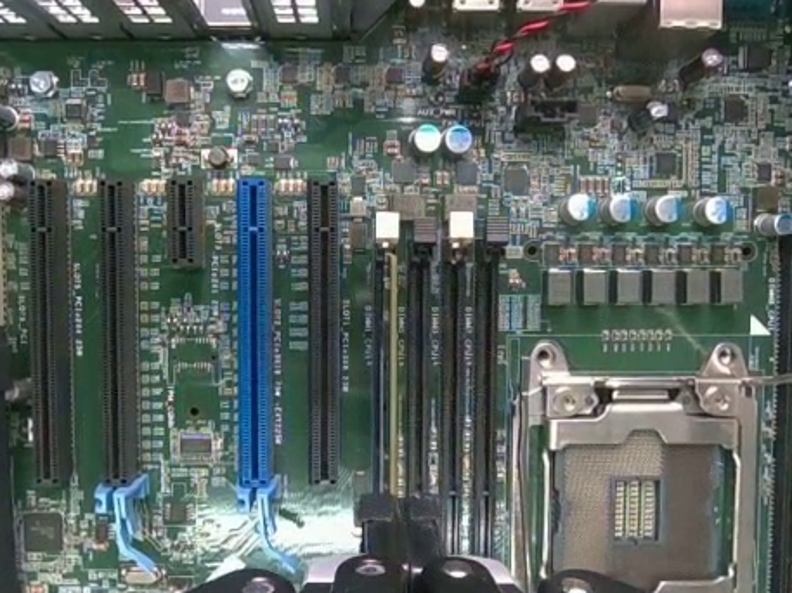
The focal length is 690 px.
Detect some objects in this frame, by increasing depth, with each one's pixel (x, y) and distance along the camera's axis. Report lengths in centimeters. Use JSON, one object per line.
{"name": "black expansion slot", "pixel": [186, 193], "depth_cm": 19.8}
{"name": "silver cylindrical capacitor", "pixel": [425, 141], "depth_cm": 19.8}
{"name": "silver cylindrical capacitor", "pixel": [664, 210], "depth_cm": 20.0}
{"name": "silver cylindrical capacitor", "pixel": [579, 208], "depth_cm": 20.1}
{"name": "silver cylindrical capacitor", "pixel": [709, 212], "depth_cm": 20.1}
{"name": "black expansion slot", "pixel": [116, 252], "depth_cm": 20.1}
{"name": "blue expansion slot", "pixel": [255, 477], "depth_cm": 20.1}
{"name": "black expansion slot", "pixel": [51, 293], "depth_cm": 20.4}
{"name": "black expansion slot", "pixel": [324, 283], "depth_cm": 20.5}
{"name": "black memory slot", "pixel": [484, 439], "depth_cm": 20.9}

